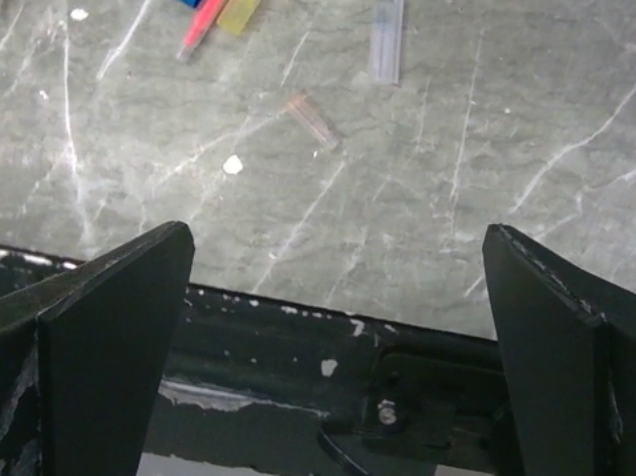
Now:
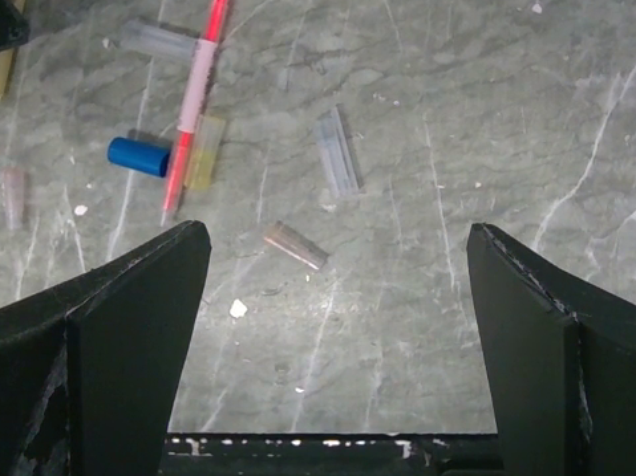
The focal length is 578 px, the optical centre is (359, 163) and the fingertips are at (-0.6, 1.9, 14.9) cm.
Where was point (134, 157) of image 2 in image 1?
out of view
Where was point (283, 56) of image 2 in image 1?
out of view
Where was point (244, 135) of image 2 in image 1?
out of view
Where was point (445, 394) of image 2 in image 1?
[410, 288]
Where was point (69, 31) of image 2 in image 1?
out of view
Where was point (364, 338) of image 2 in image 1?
[352, 223]
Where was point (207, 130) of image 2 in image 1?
out of view
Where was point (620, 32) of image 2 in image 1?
out of view
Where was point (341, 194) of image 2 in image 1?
[379, 82]
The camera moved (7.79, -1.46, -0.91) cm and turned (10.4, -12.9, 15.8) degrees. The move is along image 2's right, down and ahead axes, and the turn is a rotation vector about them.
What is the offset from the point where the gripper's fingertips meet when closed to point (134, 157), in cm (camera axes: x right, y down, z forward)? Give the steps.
Same point in image 1: out of view, so can't triangulate
Depth by eye ≈ 30.0 cm
Right of the camera = (x − centre x) × depth / focal length = (134 − 359) × 30.0 / 578 = -11.7 cm
Down from the camera = (y − centre y) × depth / focal length = (157 − 163) × 30.0 / 578 = -0.3 cm
From the fingertips = (right, down, depth) − fingertips = (-11.7, -0.3, 30.0) − (-0.6, 1.9, 14.9) = (-11.1, -2.2, 15.1) cm
Between the fingers? no
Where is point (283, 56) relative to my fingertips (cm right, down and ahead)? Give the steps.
Same point in image 1: out of view, so can't triangulate
Depth by eye ≈ 29.3 cm
Right of the camera = (x − centre x) × depth / focal length = (283 − 359) × 29.3 / 578 = -3.9 cm
Down from the camera = (y − centre y) × depth / focal length = (56 − 163) × 29.3 / 578 = -5.4 cm
From the fingertips = (right, down, depth) − fingertips = (-3.9, -5.4, 29.3) − (-0.6, 1.9, 14.9) = (-3.3, -7.3, 14.4) cm
Between the fingers? no
